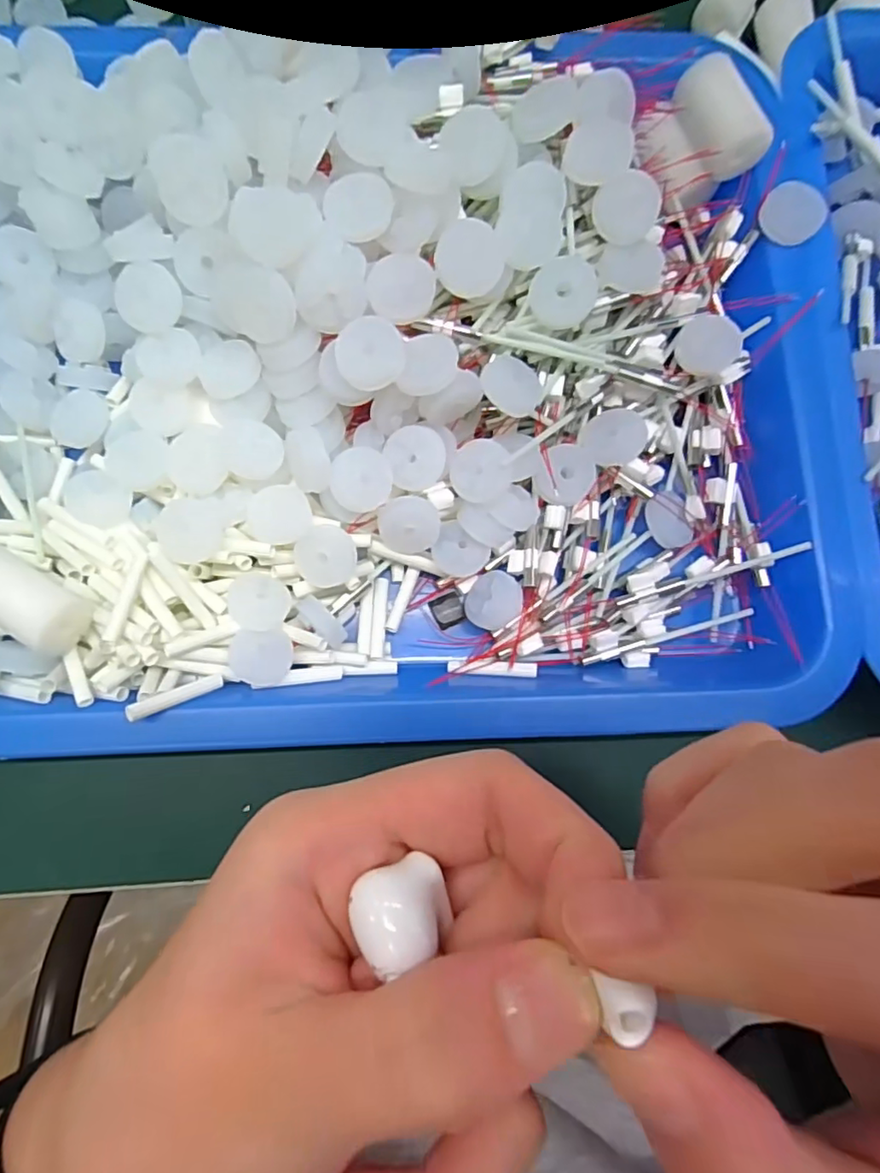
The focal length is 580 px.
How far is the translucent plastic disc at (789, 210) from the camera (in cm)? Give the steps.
Endpoints: (757, 213), (828, 213)
True span ≈ 2.6 cm
Span in pixels = 828 - 757 = 71 px
Distance from the camera = focal length · true span / span in pixels = 580 · 2.6 / 71 = 21.2 cm
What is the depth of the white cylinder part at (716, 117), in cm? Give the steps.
Endpoints: (690, 66), (752, 168)
True span ≈ 4.4 cm
Span in pixels = √((752 - 690)² + (168 - 66)²) = 119 px
Distance from the camera = focal length · true span / span in pixels = 580 · 4.4 / 119 = 21.4 cm
